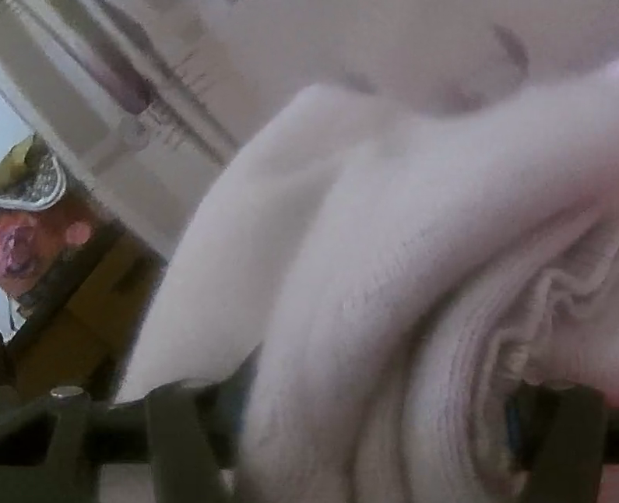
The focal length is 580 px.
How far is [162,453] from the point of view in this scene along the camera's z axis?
3.00 inches

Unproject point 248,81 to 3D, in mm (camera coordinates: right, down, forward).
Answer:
(-76, -203, 677)

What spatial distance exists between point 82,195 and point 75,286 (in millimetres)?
176

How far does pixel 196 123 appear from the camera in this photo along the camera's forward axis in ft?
2.504

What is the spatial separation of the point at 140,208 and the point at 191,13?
45.4 centimetres

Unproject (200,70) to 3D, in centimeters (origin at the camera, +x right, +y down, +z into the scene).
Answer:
(-14.0, -22.3, 69.5)

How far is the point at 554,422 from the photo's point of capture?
0.262 feet

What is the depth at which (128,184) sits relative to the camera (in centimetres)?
100.2

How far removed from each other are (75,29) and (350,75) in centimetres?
43.2

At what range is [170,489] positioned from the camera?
6.8cm

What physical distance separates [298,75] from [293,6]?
0.089 meters

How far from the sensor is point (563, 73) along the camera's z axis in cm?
47.3

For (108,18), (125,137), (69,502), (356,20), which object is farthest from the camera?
(125,137)

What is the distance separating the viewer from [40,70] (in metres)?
0.963

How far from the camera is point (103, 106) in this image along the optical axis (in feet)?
3.027

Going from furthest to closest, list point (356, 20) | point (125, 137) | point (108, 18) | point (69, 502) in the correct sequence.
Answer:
point (125, 137) → point (108, 18) → point (356, 20) → point (69, 502)

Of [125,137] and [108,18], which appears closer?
[108,18]

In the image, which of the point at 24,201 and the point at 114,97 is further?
the point at 24,201

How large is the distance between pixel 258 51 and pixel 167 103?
0.185 m

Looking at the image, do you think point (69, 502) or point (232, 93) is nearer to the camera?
point (69, 502)

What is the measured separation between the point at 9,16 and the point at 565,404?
1156mm

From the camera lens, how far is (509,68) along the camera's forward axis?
49.9 cm

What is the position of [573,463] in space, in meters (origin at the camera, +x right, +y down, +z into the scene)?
(0.034, 0.029, 0.068)
